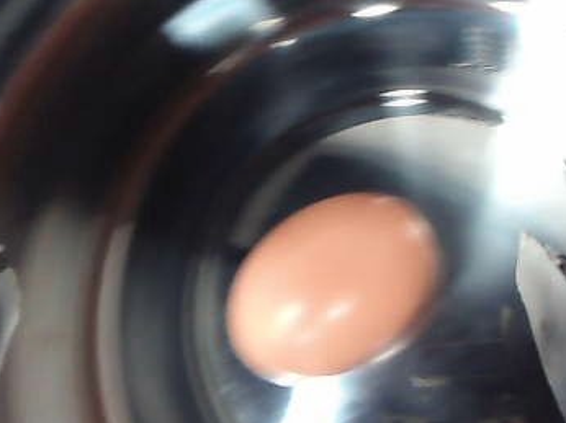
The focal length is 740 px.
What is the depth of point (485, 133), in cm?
25.0
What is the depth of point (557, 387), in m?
0.120
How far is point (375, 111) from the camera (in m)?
0.260
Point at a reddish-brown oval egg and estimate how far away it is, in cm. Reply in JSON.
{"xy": [336, 288], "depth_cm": 18.5}
